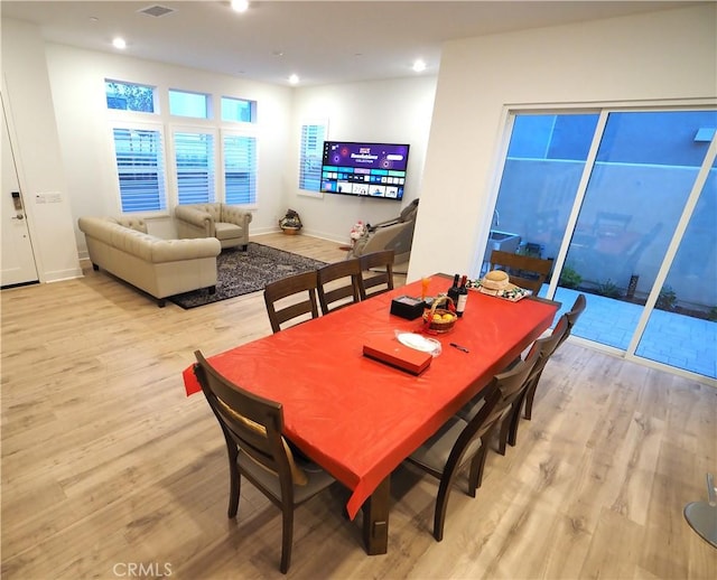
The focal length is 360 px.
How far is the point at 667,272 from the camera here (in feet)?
10.5

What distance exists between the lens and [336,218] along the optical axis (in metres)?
7.14

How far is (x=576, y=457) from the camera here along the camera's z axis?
2.24 m

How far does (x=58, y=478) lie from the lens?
1.85 m

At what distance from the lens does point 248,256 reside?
5875 mm

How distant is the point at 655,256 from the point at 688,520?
2353mm

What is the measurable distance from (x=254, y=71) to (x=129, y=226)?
3110 mm

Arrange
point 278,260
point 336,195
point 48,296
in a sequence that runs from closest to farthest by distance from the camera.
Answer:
point 48,296 → point 278,260 → point 336,195

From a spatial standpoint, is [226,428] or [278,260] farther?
[278,260]

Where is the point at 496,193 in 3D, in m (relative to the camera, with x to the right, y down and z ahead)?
(1.51, -1.06, 3.96)

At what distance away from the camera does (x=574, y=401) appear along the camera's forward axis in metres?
2.79

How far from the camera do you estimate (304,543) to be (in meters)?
1.61

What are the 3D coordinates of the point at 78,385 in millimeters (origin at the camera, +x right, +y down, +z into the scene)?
(-1962, 672, 2547)

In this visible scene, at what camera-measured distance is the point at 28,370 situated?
8.78ft

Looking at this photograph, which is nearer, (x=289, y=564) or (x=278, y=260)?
(x=289, y=564)

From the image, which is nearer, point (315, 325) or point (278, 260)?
point (315, 325)

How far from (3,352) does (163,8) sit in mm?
3266

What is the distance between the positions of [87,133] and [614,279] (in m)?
6.77

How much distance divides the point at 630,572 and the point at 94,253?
5715 mm

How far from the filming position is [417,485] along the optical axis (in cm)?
195

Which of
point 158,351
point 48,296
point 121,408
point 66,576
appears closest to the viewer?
point 66,576

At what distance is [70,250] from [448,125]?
469cm

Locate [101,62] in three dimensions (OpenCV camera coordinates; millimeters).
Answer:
(-3471, -3078, 4898)
